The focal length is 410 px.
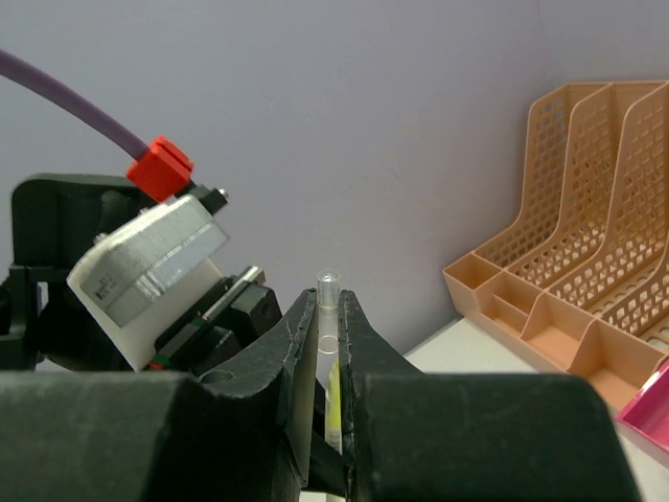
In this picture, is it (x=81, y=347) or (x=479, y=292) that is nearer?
(x=81, y=347)

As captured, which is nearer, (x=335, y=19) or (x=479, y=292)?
(x=335, y=19)

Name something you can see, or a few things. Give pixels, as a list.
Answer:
- clear tube [328,284]

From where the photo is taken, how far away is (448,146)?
2.149 ft

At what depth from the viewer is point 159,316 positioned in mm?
173

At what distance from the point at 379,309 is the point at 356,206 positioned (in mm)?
185

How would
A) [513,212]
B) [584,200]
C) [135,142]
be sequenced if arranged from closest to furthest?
[135,142] → [584,200] → [513,212]

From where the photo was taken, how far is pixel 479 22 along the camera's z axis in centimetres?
61.2

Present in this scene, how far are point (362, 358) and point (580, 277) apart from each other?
0.624m

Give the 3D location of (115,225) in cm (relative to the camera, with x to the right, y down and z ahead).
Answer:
(-11.8, -1.2, 21.2)

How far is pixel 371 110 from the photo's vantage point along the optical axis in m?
0.585

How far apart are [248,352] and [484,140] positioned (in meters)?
0.674

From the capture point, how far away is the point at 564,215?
0.659 m

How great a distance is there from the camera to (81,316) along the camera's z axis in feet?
0.726

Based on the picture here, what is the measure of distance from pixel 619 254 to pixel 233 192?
0.569 metres

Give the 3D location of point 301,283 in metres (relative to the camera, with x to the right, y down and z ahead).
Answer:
(-0.062, 0.053, 0.621)

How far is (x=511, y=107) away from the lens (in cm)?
68.2

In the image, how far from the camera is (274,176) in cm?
55.7
